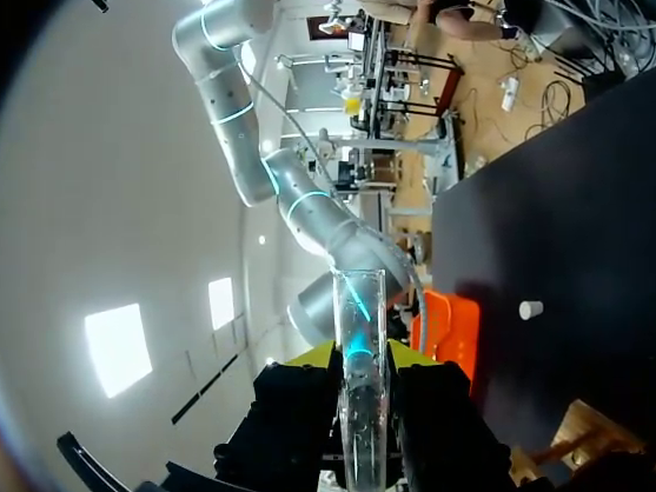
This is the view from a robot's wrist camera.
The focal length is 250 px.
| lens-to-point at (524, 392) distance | 0.2 meters |
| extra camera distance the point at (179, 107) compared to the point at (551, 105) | 1.2 meters |
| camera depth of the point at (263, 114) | 4.1 meters |
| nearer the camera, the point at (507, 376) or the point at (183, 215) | The point at (507, 376) |
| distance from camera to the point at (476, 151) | 1.6 meters |
